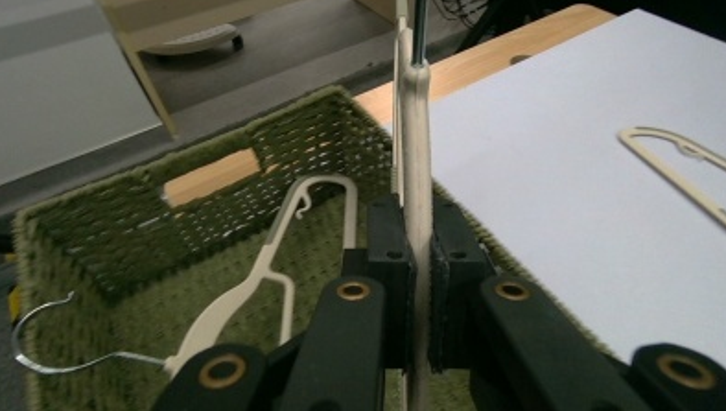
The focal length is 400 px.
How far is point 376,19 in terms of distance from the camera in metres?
1.932

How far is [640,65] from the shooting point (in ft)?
1.849

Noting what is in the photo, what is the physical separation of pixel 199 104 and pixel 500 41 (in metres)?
1.235

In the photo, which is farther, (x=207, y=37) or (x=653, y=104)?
(x=207, y=37)

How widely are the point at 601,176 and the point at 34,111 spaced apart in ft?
4.621

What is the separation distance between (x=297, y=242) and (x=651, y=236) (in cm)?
33.7

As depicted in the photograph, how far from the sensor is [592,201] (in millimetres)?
406

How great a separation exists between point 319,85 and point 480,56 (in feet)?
3.438

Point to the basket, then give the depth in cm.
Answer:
(96, 233), 30.5 cm

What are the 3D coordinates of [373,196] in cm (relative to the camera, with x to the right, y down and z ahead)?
(1.0, -0.9, 37.6)

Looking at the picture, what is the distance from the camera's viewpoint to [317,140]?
1.220 ft

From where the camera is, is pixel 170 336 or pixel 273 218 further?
pixel 273 218

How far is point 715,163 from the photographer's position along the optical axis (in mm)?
432

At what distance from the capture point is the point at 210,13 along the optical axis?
4.222ft

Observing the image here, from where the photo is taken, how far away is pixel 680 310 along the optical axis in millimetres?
327

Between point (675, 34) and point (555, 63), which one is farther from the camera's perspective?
point (675, 34)

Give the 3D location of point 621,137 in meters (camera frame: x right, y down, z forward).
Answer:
(0.306, -0.081, 0.463)

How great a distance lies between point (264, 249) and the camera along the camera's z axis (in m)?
0.313
